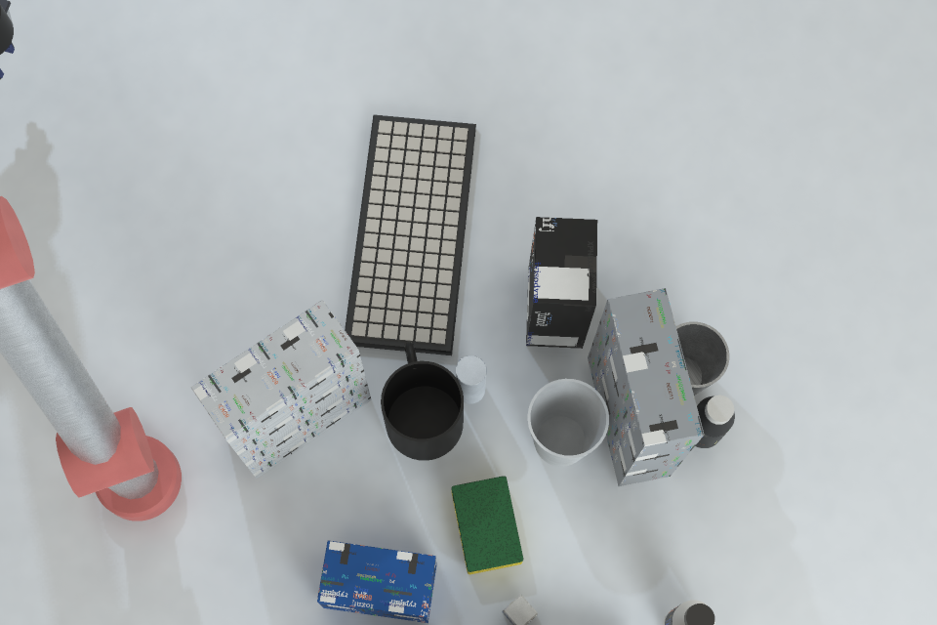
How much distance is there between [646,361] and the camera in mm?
1328

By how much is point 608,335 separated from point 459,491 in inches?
10.12

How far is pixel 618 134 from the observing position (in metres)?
1.65

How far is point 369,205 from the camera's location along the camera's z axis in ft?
5.25

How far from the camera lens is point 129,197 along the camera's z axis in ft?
5.31

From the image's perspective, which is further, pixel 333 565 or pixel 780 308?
pixel 780 308

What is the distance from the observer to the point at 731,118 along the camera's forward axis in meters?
1.66

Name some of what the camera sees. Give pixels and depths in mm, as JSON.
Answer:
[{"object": "cylinder", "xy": [471, 378], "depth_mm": 1462}]

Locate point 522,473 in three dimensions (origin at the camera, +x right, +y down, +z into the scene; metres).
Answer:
(0.063, 0.186, 1.516)

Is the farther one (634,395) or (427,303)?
(427,303)

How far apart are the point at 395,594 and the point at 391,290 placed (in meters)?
0.37

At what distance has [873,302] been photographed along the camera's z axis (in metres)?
1.58

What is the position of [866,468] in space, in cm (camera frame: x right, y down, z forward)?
(46.3, 18.1, 152.1)

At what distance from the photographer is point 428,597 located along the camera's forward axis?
139.6 cm

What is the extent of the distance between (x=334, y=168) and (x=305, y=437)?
1.153 ft

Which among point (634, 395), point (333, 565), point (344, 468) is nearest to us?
point (634, 395)

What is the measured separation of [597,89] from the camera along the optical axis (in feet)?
5.48

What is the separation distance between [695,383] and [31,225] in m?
0.83
